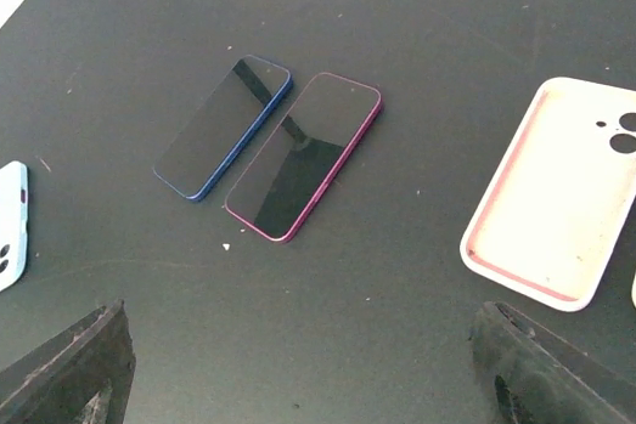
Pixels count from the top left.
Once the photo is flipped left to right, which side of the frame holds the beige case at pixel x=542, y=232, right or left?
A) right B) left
B)
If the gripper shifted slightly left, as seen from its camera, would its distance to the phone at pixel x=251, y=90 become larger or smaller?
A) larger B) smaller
B)
